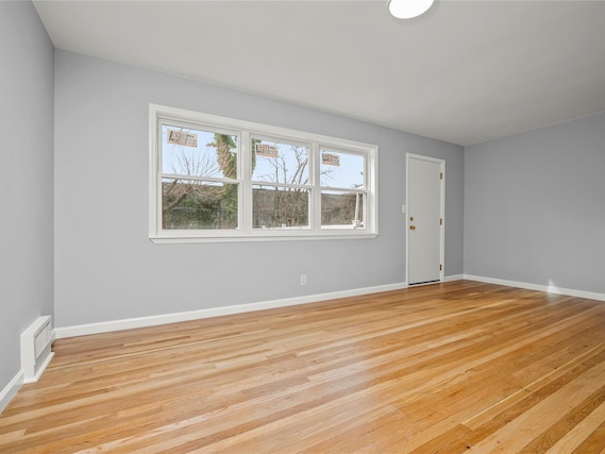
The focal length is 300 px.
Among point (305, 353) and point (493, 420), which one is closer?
point (493, 420)

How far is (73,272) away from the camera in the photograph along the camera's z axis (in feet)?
8.59

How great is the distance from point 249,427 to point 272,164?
284 cm

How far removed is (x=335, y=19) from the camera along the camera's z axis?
2.23 meters

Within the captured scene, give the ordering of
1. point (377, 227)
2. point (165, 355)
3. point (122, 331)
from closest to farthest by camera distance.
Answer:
1. point (165, 355)
2. point (122, 331)
3. point (377, 227)

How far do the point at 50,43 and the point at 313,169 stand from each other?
2796 millimetres

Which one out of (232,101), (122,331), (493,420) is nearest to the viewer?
(493,420)

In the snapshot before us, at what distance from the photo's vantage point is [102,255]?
2717 mm

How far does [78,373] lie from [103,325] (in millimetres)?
799

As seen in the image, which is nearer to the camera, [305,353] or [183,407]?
[183,407]

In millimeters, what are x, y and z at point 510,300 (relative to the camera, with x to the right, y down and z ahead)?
(2822, 992, 3994)

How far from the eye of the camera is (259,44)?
2.52 metres

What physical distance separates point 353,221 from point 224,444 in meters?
3.43

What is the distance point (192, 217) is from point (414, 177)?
11.8 feet

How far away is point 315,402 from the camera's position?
1.67 meters

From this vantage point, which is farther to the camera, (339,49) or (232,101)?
(232,101)

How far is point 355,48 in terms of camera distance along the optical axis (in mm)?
2583

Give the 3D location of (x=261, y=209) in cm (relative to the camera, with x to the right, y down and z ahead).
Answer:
(-50, -21, 359)

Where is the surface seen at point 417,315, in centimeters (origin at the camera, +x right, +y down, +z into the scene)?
(130, 100, 334)

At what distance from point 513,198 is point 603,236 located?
4.11 ft

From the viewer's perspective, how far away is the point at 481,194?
17.6 feet

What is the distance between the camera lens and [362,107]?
3877 mm

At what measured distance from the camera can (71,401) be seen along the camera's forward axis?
5.50 feet
